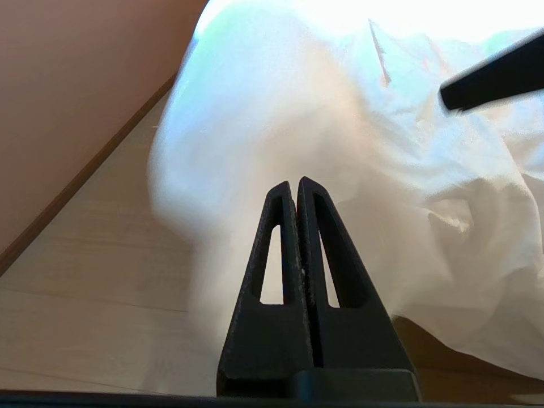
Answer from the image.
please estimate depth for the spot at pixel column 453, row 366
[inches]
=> 27.4 in
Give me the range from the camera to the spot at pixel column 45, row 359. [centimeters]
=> 74.6 cm
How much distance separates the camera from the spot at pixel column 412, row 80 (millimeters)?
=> 412 mm
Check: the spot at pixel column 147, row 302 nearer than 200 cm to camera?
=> yes
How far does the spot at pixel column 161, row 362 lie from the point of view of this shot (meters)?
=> 0.741 m
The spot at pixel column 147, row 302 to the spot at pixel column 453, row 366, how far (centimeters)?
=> 66.2 cm
